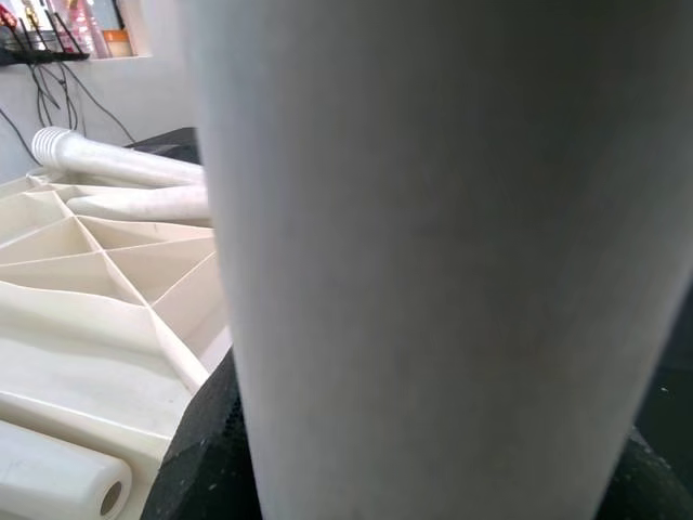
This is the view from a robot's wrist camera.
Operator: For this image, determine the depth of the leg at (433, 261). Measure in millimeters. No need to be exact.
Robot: 65 mm
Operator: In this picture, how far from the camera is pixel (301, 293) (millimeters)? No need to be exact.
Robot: 67 mm
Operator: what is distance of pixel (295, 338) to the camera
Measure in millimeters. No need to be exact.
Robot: 68 mm
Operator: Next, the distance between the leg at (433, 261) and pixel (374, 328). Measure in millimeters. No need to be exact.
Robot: 14 mm
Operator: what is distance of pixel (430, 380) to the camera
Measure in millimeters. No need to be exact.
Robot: 65 mm
